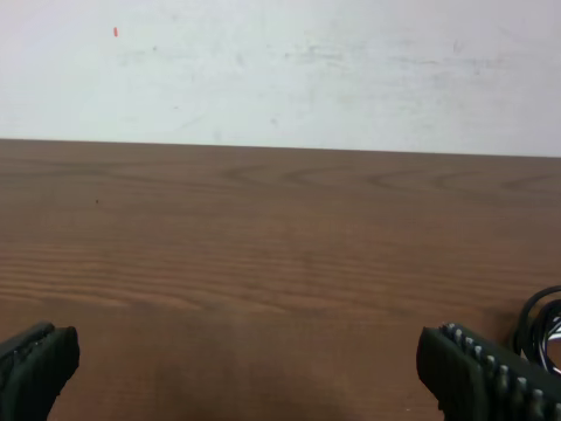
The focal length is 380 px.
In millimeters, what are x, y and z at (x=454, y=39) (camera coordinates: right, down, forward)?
(241, -239, 548)

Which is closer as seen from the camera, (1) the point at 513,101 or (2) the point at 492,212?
(2) the point at 492,212

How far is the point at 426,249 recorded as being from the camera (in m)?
0.415

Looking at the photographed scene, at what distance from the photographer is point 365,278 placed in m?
0.367

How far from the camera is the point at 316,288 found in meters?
0.352

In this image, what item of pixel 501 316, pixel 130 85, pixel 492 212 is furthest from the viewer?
pixel 130 85

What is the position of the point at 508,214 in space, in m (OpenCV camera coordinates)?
(0.281, 0.005, 0.490)

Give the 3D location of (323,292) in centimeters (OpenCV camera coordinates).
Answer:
(3.8, 7.5, 34.7)

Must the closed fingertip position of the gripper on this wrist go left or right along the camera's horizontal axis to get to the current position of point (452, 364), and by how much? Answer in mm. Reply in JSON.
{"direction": "right", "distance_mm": 44}

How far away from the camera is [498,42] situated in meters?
0.554

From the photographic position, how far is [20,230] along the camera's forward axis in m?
0.389

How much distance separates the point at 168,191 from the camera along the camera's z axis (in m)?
0.481

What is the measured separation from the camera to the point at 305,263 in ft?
1.248

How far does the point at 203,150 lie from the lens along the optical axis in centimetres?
59.4

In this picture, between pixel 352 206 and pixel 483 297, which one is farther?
pixel 352 206

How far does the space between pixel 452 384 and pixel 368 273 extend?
298 millimetres

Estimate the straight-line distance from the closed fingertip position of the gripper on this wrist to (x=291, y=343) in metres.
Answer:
0.215

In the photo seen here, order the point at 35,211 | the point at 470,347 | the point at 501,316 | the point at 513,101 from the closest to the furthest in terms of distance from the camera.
the point at 470,347, the point at 501,316, the point at 35,211, the point at 513,101

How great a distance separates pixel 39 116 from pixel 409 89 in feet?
1.890

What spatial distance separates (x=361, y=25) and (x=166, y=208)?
0.364 metres

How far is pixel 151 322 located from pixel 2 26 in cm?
49.8

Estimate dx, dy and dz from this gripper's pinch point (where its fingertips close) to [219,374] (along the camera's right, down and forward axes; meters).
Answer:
(-0.036, 0.084, 0.173)

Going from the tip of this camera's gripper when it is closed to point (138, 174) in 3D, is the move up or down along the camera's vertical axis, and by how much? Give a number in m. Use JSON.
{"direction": "up", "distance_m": 0.083}

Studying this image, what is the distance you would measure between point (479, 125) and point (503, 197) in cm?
14.7

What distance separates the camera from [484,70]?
57.3cm

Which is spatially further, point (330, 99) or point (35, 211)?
point (330, 99)

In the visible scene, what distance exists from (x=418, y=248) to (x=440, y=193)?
14.2 cm
